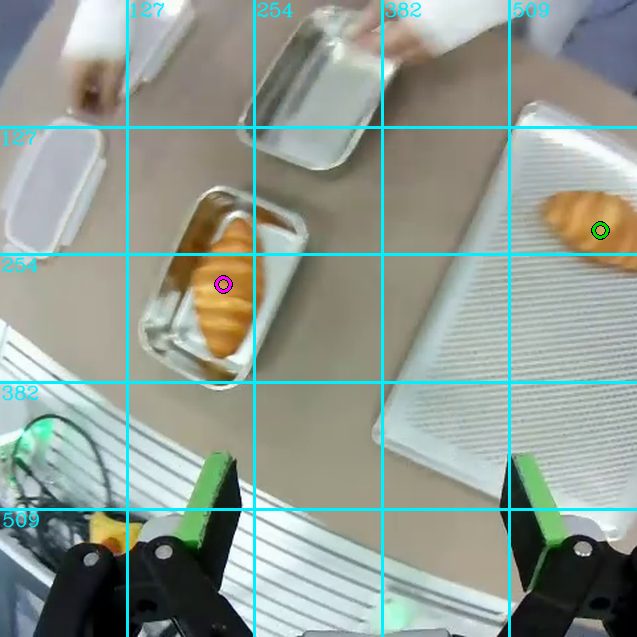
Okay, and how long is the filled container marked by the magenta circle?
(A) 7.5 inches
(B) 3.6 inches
(A)
